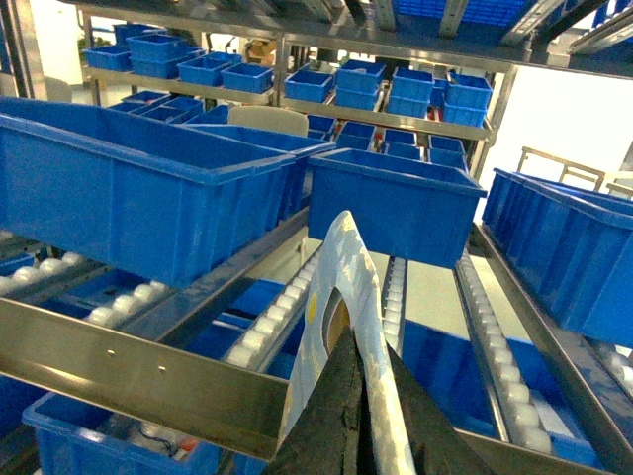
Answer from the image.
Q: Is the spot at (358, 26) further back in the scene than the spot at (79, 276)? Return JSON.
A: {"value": true}
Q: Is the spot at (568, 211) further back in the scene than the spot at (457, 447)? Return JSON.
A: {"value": true}
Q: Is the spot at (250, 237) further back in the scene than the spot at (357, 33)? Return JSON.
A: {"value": false}
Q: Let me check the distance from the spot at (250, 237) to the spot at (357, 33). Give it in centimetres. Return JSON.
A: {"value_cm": 65.2}
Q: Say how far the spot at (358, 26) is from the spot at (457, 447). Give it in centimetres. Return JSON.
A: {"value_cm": 112.0}
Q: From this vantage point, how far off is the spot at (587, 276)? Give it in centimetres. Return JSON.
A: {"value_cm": 52.1}
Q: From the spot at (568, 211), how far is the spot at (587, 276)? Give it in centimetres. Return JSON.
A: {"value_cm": 13.0}
